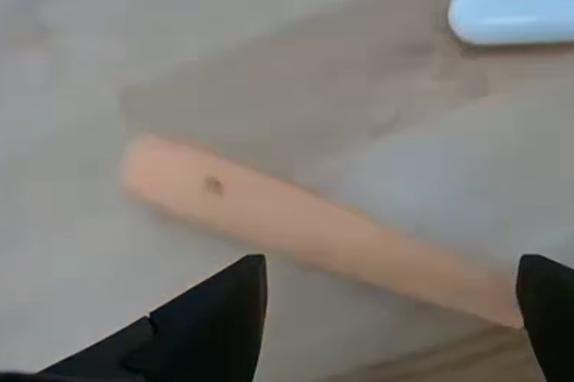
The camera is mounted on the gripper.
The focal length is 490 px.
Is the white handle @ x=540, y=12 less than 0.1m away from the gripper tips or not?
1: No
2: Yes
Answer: 2
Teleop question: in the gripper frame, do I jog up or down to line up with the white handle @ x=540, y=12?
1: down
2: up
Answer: 2
